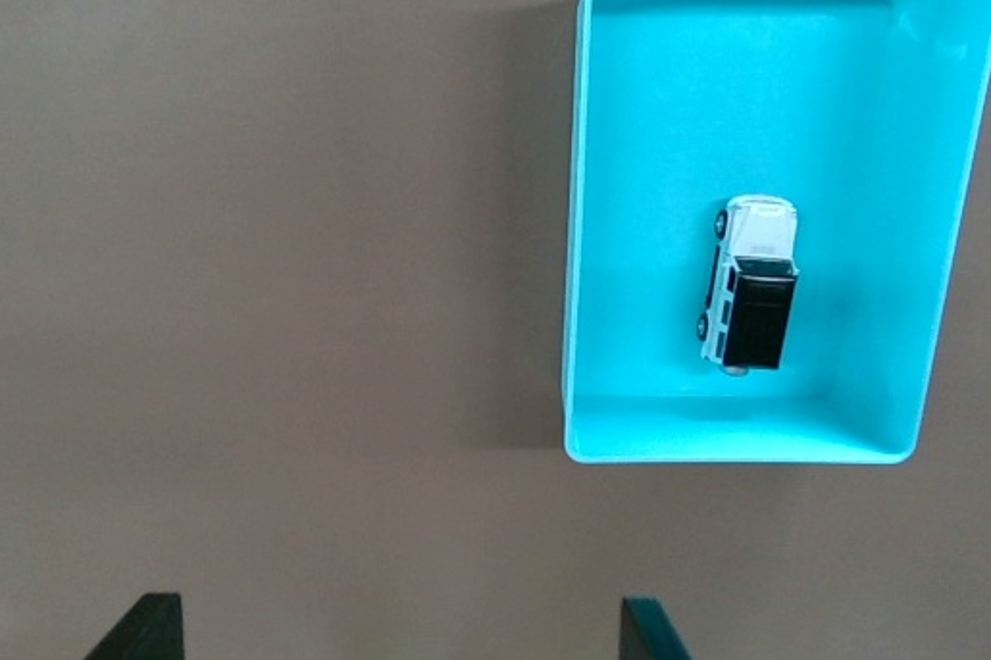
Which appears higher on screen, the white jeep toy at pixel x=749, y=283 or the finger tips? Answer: The white jeep toy at pixel x=749, y=283
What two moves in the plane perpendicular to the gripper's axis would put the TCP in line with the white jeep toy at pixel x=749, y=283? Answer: Right: 220 mm, then up: 60 mm
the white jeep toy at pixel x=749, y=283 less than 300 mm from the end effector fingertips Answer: No
